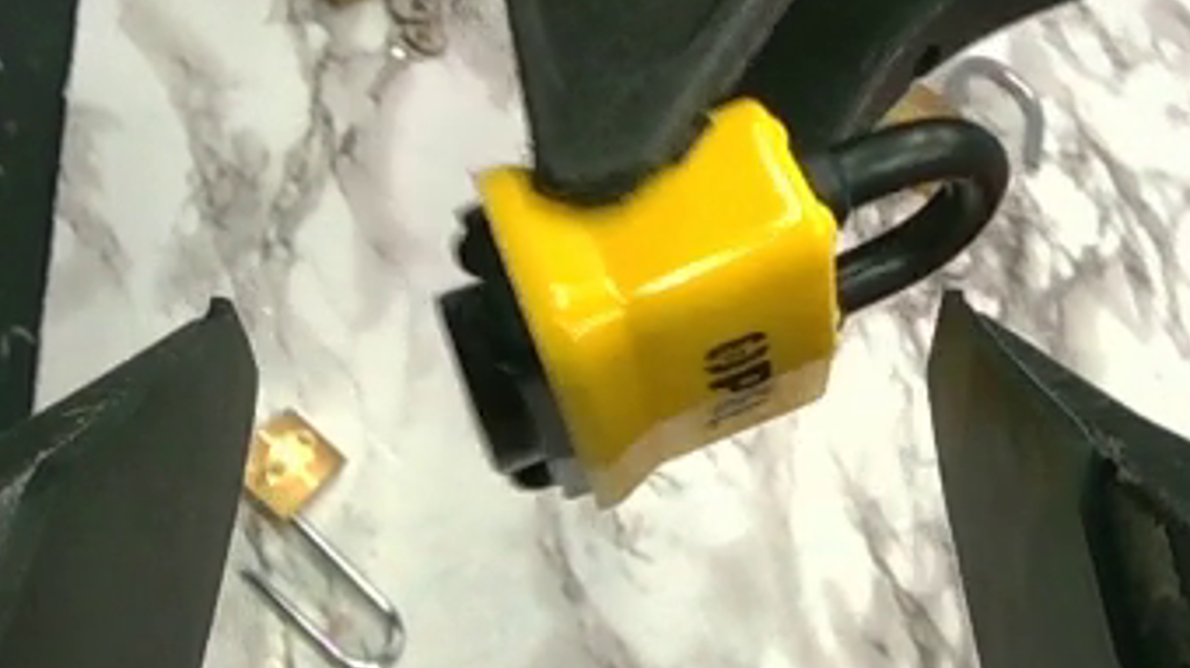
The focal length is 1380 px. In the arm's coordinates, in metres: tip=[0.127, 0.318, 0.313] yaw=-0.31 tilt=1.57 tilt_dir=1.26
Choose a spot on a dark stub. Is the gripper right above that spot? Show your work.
Dark stub: pixel (505, 372)
Where the gripper would land: (586, 353)
Gap right in the image ≈ -0.007 m
Gap up in the image ≈ 0.000 m
Image right, in the arm's axes = (cos(yaw), sin(yaw)) = (cos(-0.31), sin(-0.31)) = (0.952, -0.305)
Image up, in the arm's axes = (-sin(yaw), cos(yaw)) = (0.305, 0.952)
Move = gap right × image right + gap up × image up = -0.007 × (0.952, -0.305) + 0.000 × (0.305, 0.952) = (-0.007, 0.002) m
Target = tip + move = (0.127, 0.318) + (-0.007, 0.002) = (0.120, 0.320) m
Distance to move = √((-0.007)² + 0.002²) = 0.007 m
Lined up (within 0.02 m)? 0.007 < 0.02, so yes
